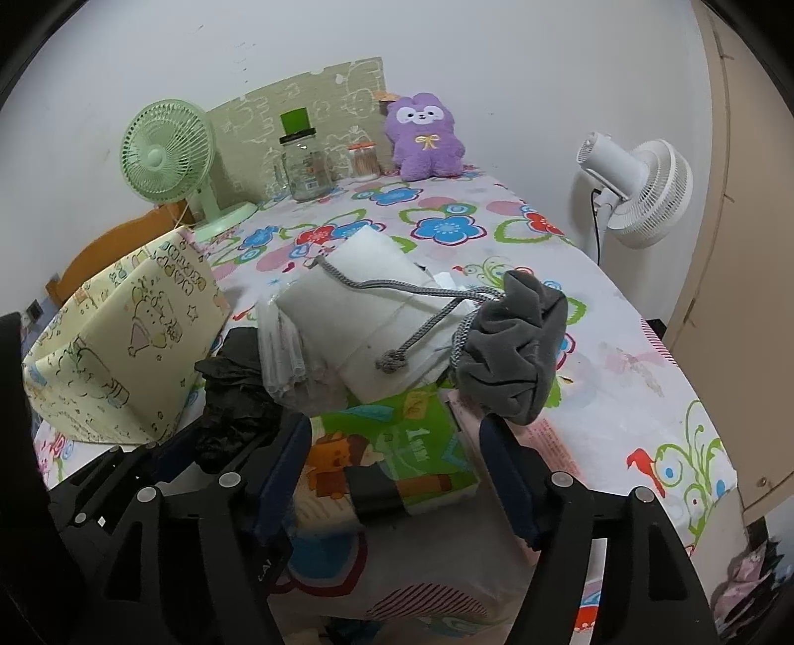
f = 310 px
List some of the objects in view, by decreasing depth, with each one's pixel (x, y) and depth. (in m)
small plastic container: [364, 162], 0.545 m
clear glass jar: [308, 176], 0.500 m
purple plush toy: [420, 129], 0.467 m
clear plastic bag: [297, 376], 0.162 m
green cartoon box: [390, 459], 0.113 m
gray velvet drawstring pouch: [506, 363], 0.104 m

